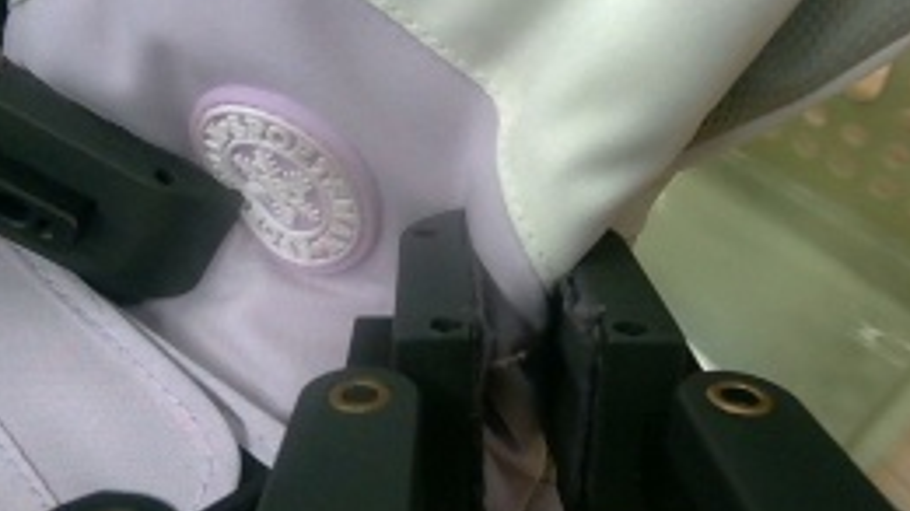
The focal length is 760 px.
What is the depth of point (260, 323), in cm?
10.8
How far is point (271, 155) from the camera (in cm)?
10.2
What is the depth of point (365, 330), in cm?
8.8
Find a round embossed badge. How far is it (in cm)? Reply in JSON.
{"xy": [267, 148], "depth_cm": 10.2}
